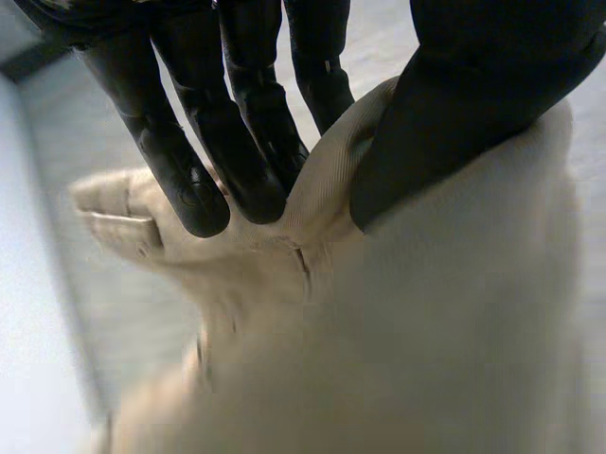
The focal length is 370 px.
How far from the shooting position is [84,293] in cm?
76.1

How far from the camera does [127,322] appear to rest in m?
0.71

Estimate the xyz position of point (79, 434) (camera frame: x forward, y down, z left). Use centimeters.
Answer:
(61.3, 34.1, 37.4)

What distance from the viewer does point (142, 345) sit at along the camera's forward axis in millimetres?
677

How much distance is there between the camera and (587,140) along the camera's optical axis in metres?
0.67

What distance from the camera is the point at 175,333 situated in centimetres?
67.2

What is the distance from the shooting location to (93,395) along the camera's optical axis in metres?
0.66

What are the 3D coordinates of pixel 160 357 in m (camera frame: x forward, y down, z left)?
(0.658, 0.226, 0.255)

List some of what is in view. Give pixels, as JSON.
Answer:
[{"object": "tan shorts", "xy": [426, 331]}]

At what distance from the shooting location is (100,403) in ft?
2.11

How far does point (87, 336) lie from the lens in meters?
0.72
